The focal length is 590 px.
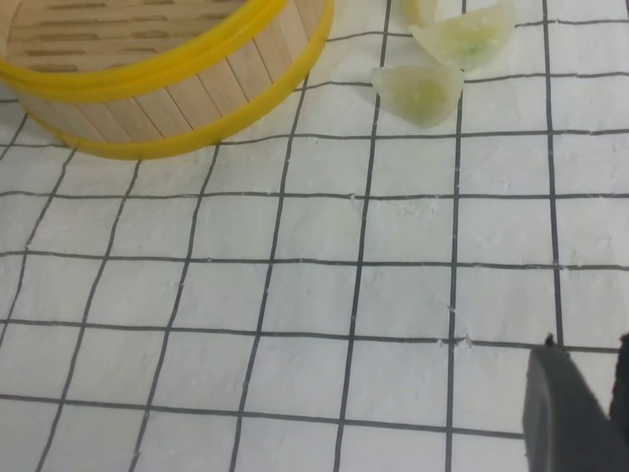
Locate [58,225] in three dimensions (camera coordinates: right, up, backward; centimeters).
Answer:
(-14.9, 0.6, -36.2)

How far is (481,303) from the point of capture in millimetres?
276

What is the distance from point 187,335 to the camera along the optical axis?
12.08 inches

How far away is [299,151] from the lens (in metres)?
0.345

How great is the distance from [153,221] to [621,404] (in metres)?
0.288

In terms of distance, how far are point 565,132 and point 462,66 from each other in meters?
0.073

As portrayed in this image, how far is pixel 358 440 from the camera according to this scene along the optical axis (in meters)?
0.260

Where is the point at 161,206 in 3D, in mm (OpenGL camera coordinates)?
(-88, 17, -350)

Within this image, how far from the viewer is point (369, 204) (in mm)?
317

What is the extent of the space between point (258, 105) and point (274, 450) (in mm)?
198

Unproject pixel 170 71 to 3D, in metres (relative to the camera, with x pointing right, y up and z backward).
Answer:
(-0.075, 0.085, -0.317)

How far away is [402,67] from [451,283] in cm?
13.3

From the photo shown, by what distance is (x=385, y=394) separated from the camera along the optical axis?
267 millimetres

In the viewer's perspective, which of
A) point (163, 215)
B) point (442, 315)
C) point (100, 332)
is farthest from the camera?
point (163, 215)

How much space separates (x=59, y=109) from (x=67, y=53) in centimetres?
6.8

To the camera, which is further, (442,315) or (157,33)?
(157,33)

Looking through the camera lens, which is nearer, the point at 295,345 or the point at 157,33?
the point at 295,345

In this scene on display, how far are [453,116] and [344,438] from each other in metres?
0.184

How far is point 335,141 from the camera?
0.343 meters

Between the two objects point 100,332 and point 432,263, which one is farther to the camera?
point 100,332

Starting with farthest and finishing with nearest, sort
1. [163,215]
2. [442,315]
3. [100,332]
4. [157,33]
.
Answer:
[157,33] → [163,215] → [100,332] → [442,315]

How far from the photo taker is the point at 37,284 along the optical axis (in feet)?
1.131

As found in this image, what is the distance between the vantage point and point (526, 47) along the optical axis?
13.51 inches
